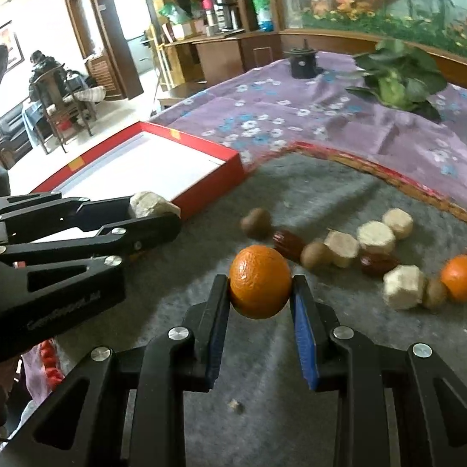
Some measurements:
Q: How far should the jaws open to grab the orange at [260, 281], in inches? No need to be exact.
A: The orange at [260, 281]: about 1 in.
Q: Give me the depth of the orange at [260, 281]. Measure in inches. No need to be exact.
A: The camera is 4 in from the orange at [260, 281].
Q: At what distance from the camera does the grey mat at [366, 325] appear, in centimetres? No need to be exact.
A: Depth: 16 cm.
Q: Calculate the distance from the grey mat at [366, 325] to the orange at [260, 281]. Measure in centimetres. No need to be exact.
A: 10 cm or so.
